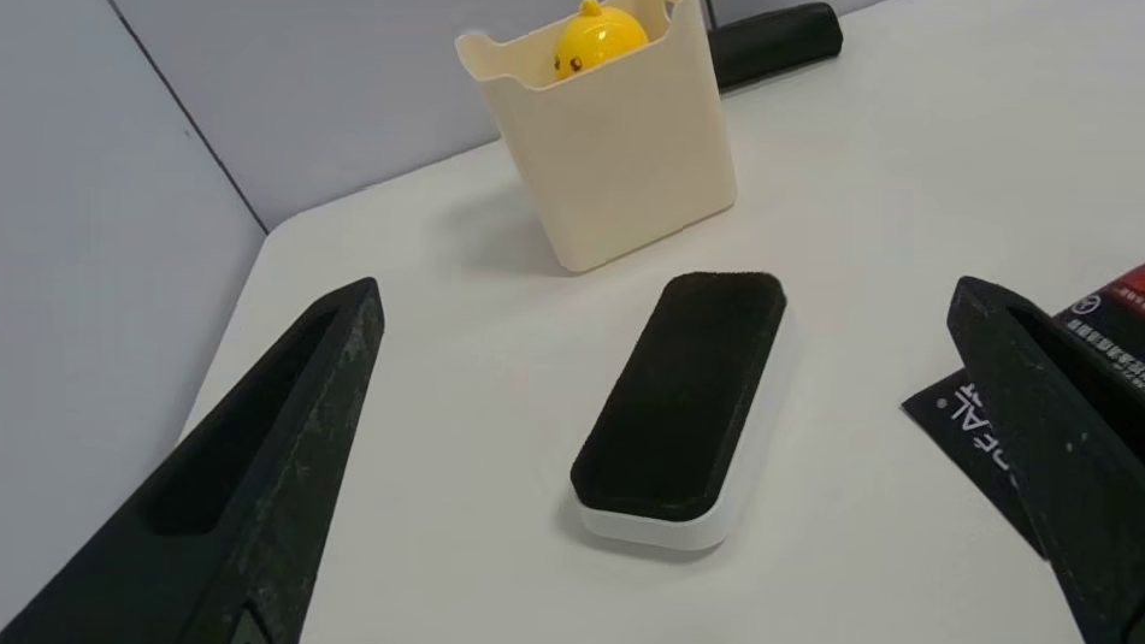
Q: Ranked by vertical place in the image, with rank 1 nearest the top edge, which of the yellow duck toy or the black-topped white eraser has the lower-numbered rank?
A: the yellow duck toy
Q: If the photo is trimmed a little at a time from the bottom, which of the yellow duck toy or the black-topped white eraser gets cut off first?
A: the black-topped white eraser
